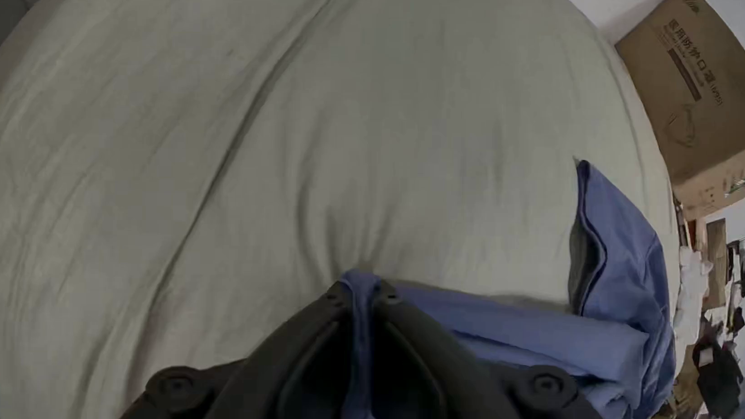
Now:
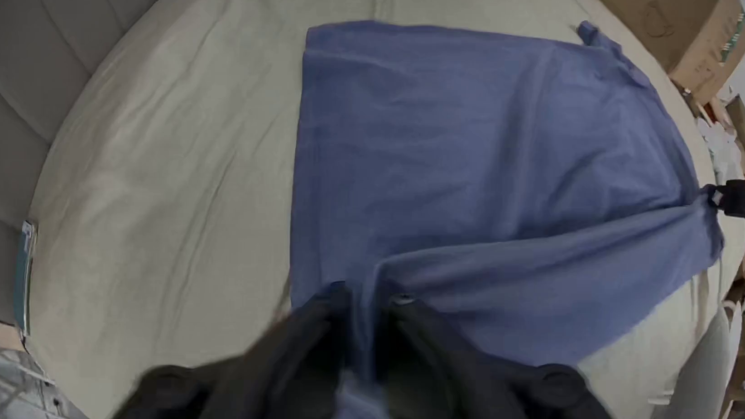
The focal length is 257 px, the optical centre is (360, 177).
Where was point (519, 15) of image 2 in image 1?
[545, 69]
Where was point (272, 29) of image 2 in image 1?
out of view
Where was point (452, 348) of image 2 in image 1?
on the gripper
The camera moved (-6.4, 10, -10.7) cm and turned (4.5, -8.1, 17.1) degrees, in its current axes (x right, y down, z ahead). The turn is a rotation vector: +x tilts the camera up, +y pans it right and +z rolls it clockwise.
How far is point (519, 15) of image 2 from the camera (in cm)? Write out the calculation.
In image 1: (545, 69)
Lens distortion: too large to triangulate
Depth by eye ≈ 31.8 cm
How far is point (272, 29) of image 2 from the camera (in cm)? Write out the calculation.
In image 1: out of view, so can't triangulate
Depth by eye ≈ 27.9 cm
